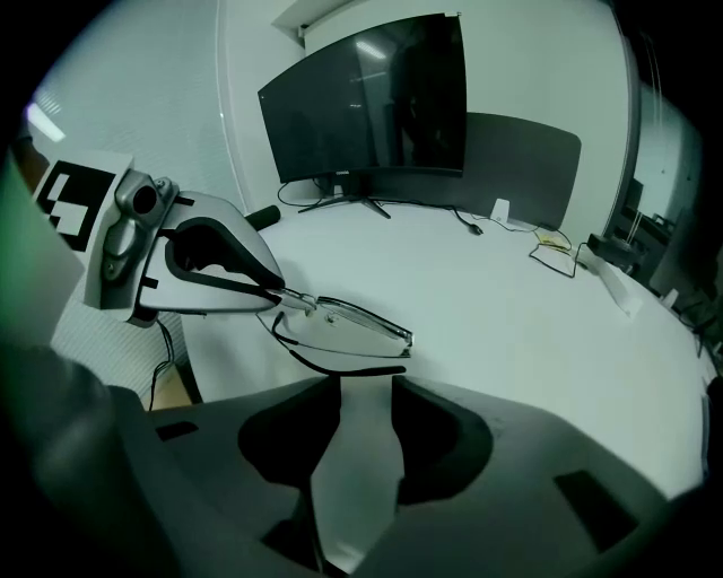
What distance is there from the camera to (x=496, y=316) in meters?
0.154

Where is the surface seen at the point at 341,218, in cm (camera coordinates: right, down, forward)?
(-5.8, -19.6, 43.7)

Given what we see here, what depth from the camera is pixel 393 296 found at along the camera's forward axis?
193mm

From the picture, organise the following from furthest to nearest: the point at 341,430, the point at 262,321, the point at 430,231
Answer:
the point at 430,231
the point at 262,321
the point at 341,430

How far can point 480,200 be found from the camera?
14.54 inches

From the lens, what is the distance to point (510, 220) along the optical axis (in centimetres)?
34.7

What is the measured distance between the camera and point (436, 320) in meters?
0.161

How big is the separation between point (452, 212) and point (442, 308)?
0.380 meters

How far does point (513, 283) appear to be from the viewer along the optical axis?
0.617 feet

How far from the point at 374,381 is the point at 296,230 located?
15.80 inches

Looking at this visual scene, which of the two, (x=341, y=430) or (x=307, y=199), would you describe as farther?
(x=307, y=199)

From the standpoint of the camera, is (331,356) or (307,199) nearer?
(331,356)

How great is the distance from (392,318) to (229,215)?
0.172m

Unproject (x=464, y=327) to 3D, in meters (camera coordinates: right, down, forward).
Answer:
(0.098, 0.036, 0.150)

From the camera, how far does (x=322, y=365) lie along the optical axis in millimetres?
136

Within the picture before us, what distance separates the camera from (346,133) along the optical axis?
0.354 m

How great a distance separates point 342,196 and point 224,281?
585mm
